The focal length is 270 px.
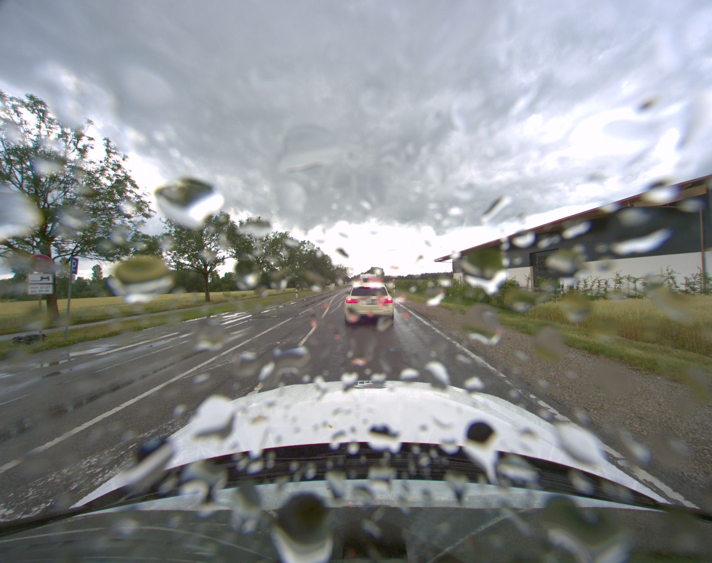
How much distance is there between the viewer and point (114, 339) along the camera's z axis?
29.8 ft

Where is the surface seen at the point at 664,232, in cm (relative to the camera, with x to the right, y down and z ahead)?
(2450, -380, 2147)

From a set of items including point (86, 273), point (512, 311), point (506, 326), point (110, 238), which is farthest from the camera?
point (110, 238)

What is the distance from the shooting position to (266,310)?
664 inches

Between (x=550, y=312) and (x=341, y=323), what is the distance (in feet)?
28.8

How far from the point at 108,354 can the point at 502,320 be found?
12116mm

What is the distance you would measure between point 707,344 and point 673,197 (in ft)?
67.5

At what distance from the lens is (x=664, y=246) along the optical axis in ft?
70.6

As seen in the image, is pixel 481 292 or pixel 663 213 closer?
pixel 481 292

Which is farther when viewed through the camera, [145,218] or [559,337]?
[145,218]

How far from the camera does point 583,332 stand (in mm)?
7964

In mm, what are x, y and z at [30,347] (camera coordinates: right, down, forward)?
(-9959, 2021, 8036)

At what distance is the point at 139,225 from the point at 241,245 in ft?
42.0

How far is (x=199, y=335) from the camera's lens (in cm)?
881

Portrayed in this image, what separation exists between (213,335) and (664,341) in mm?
12643

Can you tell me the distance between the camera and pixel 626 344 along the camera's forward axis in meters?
6.31

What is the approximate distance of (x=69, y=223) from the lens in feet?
43.7

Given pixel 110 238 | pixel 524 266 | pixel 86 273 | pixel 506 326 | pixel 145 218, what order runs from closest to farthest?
pixel 506 326, pixel 86 273, pixel 110 238, pixel 145 218, pixel 524 266

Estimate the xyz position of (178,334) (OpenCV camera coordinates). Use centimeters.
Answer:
(-624, 186, 910)

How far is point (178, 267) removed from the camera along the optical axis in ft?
102

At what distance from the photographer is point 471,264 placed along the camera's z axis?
74.3m

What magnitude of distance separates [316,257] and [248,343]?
201 feet

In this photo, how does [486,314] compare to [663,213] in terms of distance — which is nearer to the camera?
[486,314]
